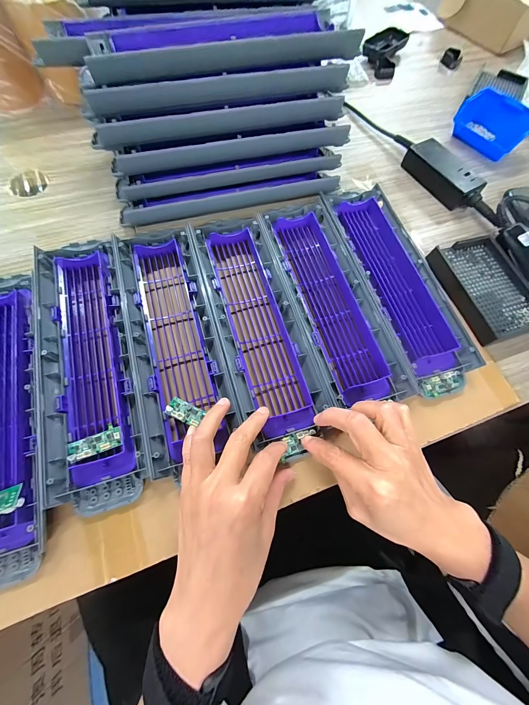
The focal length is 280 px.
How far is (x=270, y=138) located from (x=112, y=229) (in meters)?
0.239

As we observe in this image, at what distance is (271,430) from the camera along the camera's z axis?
0.266 meters

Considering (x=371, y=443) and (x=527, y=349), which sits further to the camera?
(x=527, y=349)

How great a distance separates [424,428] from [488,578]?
11.9 centimetres

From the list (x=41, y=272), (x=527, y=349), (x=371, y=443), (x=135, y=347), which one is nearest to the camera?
(x=371, y=443)

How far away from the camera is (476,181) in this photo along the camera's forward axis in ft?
1.330

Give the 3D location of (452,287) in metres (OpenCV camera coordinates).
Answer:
(0.233, -0.081, 0.347)

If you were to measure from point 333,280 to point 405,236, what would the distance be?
110mm

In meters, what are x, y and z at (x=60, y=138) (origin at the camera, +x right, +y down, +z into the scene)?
(-0.317, -0.333, 0.435)

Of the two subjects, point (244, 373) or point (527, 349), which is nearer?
point (244, 373)

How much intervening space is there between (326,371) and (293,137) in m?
0.311

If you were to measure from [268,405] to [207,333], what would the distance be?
101mm

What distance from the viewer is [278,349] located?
30.4cm

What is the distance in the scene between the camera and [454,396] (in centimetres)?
29.7

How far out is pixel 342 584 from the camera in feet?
1.135

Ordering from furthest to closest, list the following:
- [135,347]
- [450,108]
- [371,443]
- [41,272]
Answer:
[450,108], [41,272], [135,347], [371,443]

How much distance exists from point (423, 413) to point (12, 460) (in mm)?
387

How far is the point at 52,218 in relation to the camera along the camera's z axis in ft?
1.226

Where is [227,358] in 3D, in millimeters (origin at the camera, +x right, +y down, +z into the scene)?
(-36, 6, 276)

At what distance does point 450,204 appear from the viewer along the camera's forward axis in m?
0.423

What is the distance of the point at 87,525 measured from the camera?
9.56 inches

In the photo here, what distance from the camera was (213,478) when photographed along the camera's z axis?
197mm
